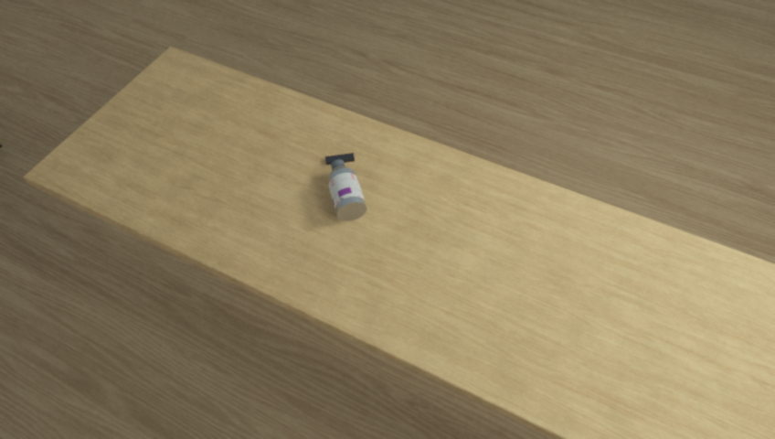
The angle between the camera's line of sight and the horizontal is 56°.
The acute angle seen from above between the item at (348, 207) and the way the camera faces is 15°.
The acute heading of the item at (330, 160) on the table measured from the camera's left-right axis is 10°.
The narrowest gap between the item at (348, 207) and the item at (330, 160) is 3.0 cm.
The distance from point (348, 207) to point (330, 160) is 17.4 cm.
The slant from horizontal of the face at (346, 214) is 90°.
